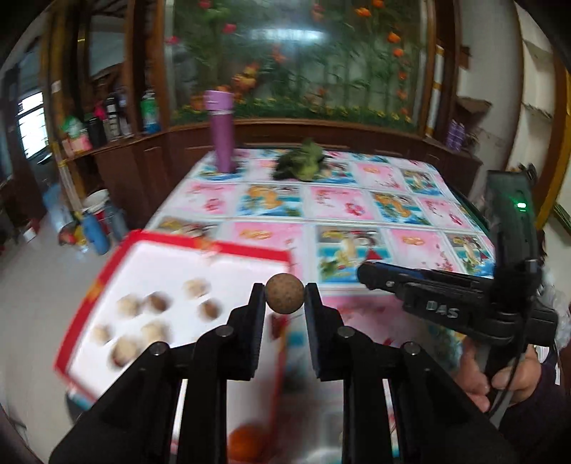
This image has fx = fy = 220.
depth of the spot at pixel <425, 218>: 0.418 metres.
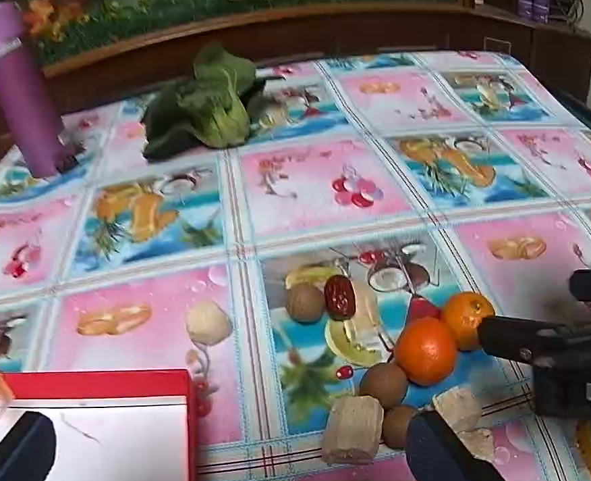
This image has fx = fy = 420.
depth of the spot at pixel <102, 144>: 0.452 metres.
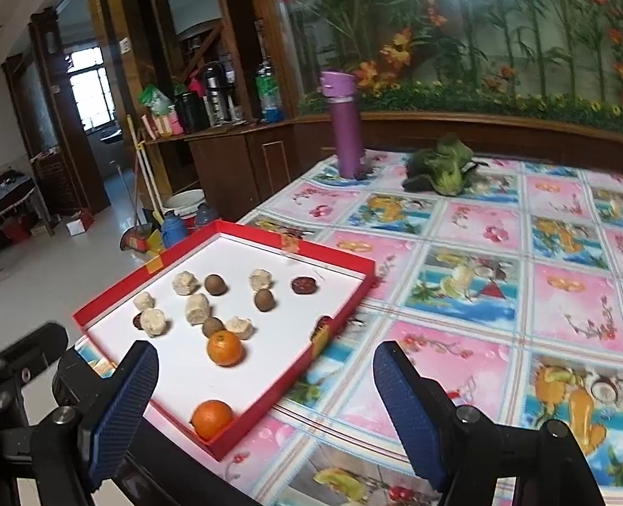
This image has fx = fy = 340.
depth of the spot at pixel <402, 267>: 0.405 metres.
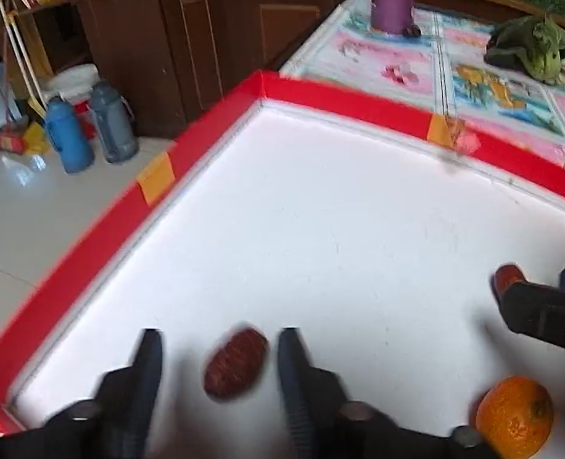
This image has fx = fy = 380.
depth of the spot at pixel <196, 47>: 1.326 metres.
